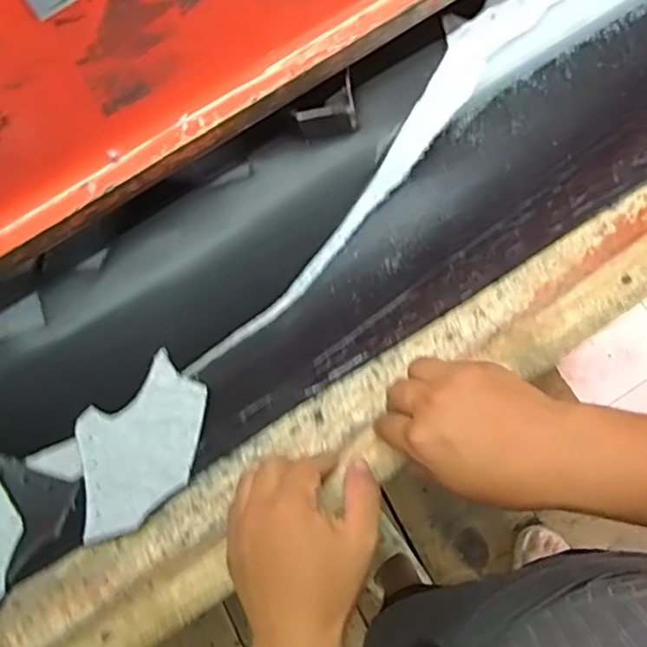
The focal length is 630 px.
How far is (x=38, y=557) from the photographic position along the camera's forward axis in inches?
18.33

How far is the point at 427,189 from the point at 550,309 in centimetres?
15.1

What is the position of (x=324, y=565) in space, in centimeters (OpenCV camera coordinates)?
(0.1, 14.1, 36.7)

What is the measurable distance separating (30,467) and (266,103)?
0.336 meters

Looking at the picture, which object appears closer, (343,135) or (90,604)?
(90,604)

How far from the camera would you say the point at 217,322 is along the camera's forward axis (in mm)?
510

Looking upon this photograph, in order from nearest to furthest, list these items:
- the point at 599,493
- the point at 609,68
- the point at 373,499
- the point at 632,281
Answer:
the point at 599,493, the point at 373,499, the point at 632,281, the point at 609,68

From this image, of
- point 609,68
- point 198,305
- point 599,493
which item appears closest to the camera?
point 599,493

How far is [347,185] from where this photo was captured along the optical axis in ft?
1.719

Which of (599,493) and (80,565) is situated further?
(80,565)

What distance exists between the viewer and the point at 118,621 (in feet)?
1.380

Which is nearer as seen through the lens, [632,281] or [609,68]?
[632,281]

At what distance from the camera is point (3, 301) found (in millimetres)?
497

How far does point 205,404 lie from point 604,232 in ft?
1.136

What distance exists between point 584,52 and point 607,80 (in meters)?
0.035

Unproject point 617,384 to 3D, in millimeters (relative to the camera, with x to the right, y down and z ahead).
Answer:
(677, 141, 1448)

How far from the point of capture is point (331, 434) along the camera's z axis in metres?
0.478

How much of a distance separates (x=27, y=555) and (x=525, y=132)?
1.727ft

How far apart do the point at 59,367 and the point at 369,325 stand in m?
0.248

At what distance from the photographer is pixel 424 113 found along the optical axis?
0.525m

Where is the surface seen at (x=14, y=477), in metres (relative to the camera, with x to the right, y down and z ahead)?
(-0.239, 0.119, 0.486)

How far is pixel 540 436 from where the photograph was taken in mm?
341

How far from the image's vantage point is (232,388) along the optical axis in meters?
0.496
